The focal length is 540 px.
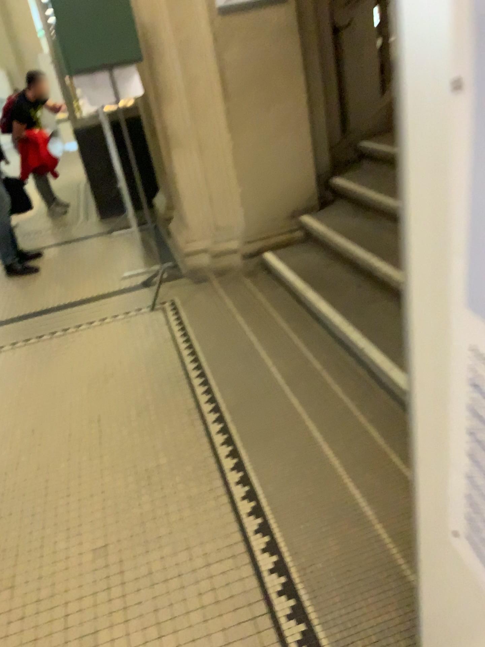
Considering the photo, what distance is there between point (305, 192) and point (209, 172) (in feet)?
2.16

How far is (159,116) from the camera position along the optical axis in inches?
143

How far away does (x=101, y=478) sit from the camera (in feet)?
7.04

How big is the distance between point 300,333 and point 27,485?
1.49 m

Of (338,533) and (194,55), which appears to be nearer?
(338,533)

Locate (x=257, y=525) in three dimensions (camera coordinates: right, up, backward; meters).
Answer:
(0.05, -0.67, -1.79)

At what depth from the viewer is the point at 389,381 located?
7.17 ft

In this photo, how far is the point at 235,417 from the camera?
234cm

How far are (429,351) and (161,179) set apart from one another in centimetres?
334

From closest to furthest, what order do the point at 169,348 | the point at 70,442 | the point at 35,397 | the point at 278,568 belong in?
the point at 278,568 → the point at 70,442 → the point at 35,397 → the point at 169,348

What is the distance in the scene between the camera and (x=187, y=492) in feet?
6.53

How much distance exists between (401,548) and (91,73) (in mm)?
2881

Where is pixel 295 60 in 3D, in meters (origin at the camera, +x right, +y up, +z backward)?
(0.32, 1.59, -3.31)

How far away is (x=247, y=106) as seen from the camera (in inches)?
132

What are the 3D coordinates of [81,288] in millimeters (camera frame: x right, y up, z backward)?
(-1236, 255, -4125)

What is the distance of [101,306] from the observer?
374 cm

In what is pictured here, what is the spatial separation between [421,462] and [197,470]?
130 centimetres

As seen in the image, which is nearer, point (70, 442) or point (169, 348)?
point (70, 442)

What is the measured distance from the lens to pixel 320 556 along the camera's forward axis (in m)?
1.64

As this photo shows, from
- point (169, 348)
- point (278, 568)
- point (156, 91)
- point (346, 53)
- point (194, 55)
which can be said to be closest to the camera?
point (278, 568)

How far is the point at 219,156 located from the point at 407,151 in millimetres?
3002

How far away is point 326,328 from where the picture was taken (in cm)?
279
